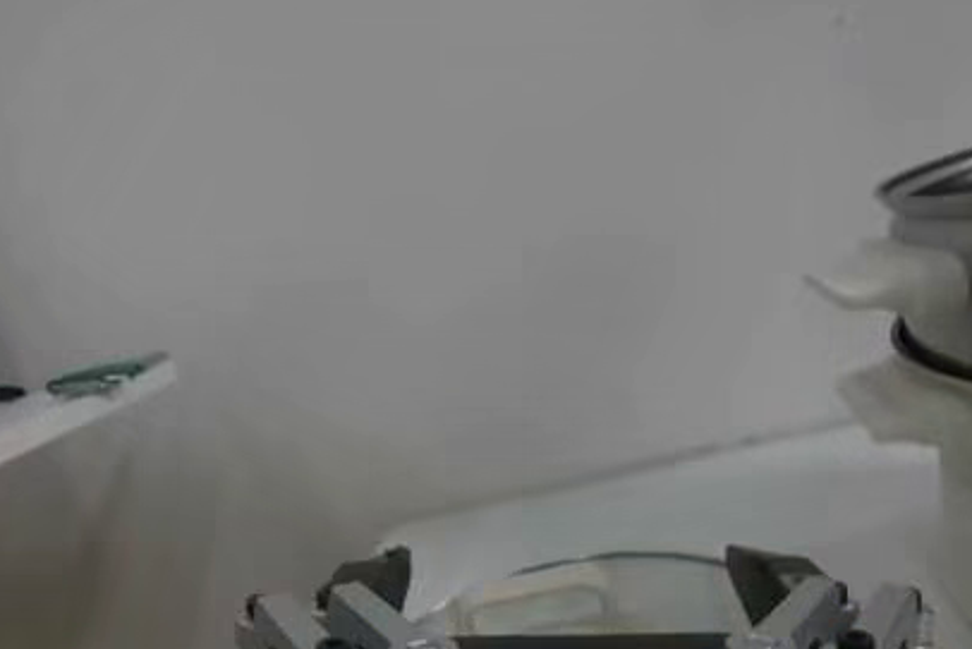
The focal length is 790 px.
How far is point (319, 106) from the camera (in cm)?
66.6
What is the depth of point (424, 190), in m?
0.674
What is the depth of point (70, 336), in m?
0.741
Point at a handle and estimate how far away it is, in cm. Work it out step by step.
Pixel: (901, 278)
Edges: (836, 268), (968, 292)
Apparent size = sqrt((968 - 836)^2 + (292 - 268)^2) = 134 px
True size ≈ 5.4 cm
Distance from the camera = focal length * true size / apparent size = 790 * 5.4 / 134 = 31.8 cm
